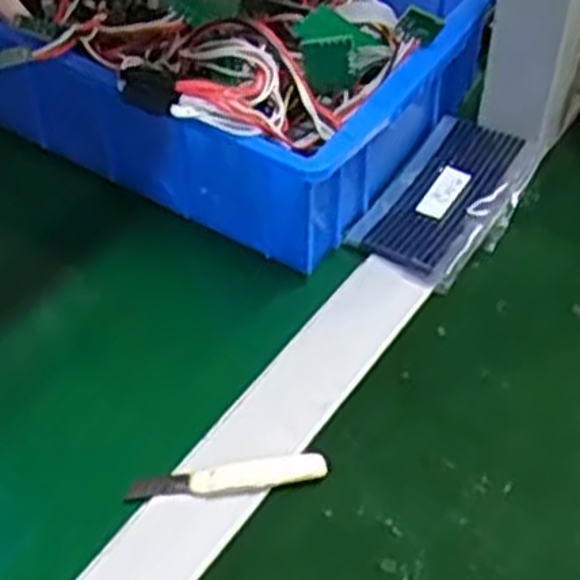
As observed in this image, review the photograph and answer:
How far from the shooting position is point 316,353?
0.480 m

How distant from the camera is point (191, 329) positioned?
0.631 meters

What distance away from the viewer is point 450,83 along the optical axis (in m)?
0.594

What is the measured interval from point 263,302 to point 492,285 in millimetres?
144

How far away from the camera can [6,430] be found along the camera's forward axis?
0.724 metres

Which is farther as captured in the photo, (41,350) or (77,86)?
(41,350)

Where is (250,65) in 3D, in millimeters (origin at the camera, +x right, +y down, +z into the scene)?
(-21, -116, 500)

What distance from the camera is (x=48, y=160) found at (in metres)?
0.604

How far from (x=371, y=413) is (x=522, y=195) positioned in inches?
6.63

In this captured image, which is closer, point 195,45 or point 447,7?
point 195,45

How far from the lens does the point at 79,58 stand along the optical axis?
0.504m

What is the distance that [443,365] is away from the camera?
481mm

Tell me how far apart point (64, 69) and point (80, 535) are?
375 millimetres

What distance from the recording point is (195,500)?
42.9 centimetres

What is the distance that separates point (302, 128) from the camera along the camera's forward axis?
510 mm

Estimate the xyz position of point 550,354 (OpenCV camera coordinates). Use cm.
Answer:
(12.7, 3.1, 48.7)

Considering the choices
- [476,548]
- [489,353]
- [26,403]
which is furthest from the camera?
[26,403]

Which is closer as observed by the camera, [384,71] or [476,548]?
[476,548]

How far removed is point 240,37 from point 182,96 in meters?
0.064

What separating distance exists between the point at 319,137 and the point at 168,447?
0.929 feet

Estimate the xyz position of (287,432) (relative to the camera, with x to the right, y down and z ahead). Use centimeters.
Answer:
(-0.1, 6.7, 46.2)

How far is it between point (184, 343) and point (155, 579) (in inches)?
9.65

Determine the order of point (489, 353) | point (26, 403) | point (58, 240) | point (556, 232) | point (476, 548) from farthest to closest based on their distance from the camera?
point (26, 403)
point (58, 240)
point (556, 232)
point (489, 353)
point (476, 548)
